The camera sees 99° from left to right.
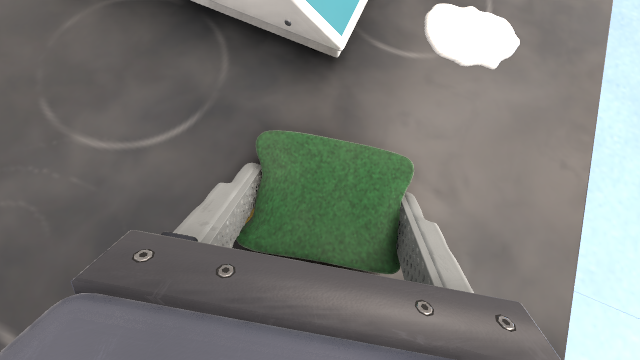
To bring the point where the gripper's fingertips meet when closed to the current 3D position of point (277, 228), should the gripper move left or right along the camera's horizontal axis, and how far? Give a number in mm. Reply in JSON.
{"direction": "left", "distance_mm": 26}

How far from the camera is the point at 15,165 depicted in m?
0.171

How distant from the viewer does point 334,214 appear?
14.0 centimetres

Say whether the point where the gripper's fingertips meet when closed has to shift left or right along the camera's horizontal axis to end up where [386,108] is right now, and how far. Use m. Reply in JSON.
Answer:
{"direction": "right", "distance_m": 0.043}

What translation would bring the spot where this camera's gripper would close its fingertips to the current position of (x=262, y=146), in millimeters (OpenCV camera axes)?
(-36, -26, -14)

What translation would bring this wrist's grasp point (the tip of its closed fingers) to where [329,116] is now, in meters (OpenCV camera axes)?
(0.002, -0.052, 0.029)

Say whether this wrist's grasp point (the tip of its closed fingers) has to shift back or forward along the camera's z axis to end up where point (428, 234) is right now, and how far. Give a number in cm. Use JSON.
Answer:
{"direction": "back", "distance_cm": 4.2}

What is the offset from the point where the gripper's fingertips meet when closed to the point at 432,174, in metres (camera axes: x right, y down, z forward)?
(0.071, -0.011, 0.021)

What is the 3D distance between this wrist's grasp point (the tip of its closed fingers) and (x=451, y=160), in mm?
91

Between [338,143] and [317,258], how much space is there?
0.062 m

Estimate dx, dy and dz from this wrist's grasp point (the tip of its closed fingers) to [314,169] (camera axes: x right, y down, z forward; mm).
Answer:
(-7, -13, -17)

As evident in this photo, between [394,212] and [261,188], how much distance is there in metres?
0.071

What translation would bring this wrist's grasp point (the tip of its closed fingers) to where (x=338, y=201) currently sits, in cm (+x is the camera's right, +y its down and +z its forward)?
(0.5, 0.4, -2.1)

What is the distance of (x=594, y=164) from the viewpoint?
3.660 feet

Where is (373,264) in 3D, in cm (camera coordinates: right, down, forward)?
(2.6, 4.2, 13.5)

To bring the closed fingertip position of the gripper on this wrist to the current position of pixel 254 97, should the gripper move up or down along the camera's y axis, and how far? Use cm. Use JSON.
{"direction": "up", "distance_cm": 6.5}

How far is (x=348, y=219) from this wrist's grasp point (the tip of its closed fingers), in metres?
0.029

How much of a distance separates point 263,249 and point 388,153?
83mm

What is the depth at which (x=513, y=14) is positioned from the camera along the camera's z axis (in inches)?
8.99

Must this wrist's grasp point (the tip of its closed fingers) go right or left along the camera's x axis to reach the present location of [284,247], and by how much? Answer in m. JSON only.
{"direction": "left", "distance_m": 0.022}
